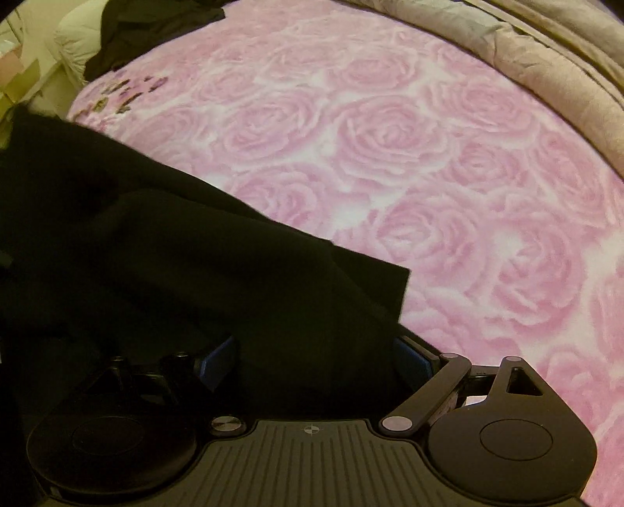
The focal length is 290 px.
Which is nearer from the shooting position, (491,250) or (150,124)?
(491,250)

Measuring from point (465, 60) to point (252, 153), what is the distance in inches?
12.95

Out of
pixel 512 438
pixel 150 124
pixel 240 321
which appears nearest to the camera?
pixel 512 438

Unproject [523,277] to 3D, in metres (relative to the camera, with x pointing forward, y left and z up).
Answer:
(0.168, -0.156, -0.004)

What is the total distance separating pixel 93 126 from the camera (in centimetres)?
36.0

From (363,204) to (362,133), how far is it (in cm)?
8.4

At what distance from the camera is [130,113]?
34.7 cm

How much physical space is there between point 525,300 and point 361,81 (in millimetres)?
285

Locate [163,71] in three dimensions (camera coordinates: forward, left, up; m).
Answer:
(0.397, 0.275, 0.379)

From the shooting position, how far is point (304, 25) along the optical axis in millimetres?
381

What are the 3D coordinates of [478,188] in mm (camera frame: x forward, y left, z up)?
(202, -140, 69)

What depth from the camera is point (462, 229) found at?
0.627 feet

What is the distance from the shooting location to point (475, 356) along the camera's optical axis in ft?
0.506

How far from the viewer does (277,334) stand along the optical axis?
0.500 feet

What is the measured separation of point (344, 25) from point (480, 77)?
0.255m

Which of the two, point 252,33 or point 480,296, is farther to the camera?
point 252,33

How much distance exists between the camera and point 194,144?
0.276m

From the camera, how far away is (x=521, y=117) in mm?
226

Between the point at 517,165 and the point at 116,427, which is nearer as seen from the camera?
the point at 116,427

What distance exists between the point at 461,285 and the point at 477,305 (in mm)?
18

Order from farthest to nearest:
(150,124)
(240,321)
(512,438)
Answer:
(150,124)
(240,321)
(512,438)

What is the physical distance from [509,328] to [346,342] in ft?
0.373

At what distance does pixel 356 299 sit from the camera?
0.516 ft
